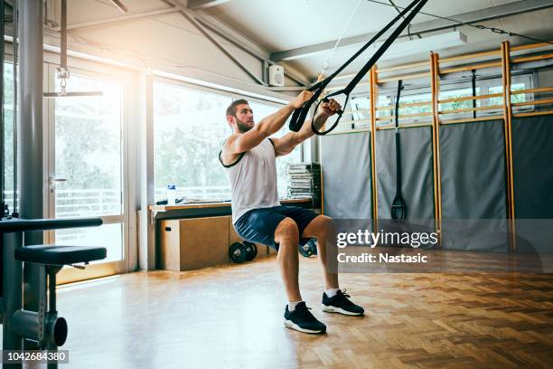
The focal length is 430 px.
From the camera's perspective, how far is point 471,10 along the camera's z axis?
17.8 feet

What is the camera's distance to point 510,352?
207 cm

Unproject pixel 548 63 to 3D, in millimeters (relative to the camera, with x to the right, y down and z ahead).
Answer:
(3382, -1503, 5312)

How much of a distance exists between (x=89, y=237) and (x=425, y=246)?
4.14m

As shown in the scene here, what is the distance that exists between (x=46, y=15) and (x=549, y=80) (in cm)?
603

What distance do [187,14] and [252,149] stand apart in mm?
2940

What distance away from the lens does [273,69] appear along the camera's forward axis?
6.56 metres

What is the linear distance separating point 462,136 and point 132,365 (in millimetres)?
4832

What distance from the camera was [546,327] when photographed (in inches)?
95.8

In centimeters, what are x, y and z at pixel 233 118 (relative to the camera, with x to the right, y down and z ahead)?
(-29, -46, 292)

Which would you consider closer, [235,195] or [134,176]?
[235,195]

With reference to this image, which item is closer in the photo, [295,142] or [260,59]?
[295,142]

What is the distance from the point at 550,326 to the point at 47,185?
4.11 meters

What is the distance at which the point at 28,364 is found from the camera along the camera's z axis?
206 centimetres

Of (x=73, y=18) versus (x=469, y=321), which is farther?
(x=73, y=18)

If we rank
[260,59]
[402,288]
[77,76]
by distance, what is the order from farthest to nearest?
[260,59]
[77,76]
[402,288]

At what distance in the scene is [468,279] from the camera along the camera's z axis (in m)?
3.87

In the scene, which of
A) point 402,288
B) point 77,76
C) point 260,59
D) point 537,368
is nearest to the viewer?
point 537,368

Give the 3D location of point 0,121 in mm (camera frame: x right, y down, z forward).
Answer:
(-1496, -340, 2311)

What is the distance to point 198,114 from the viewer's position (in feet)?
18.5

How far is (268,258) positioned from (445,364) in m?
3.69

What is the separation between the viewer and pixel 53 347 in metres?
1.70

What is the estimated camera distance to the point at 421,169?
224 inches
